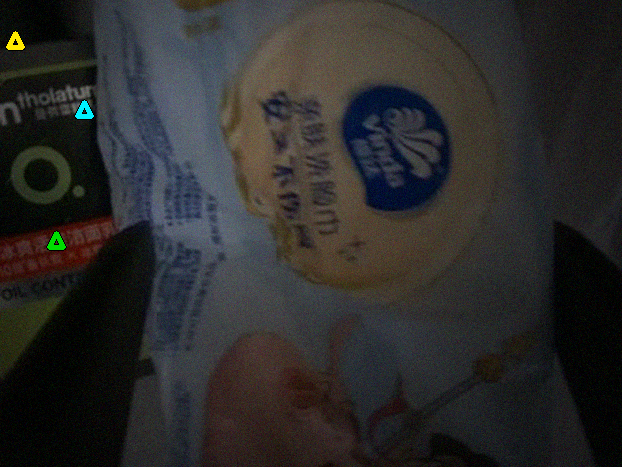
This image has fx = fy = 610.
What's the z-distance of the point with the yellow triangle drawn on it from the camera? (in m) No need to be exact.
0.15 m.
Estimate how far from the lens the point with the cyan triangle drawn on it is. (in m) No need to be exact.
0.15 m.
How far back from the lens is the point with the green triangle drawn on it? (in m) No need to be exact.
0.15 m.
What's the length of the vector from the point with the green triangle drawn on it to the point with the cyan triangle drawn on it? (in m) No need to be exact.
0.03 m.
